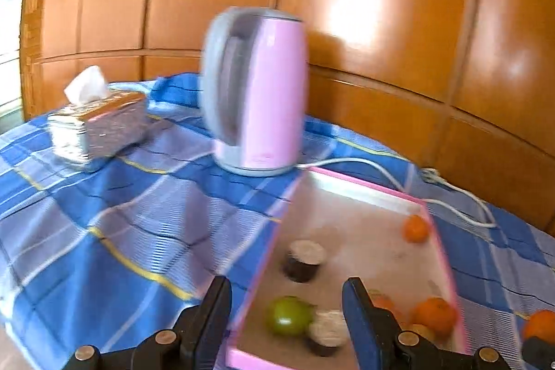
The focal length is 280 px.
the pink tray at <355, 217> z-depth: 36.8 cm.
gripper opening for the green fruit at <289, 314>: 3.3 cm.
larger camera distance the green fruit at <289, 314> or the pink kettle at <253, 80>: The pink kettle.
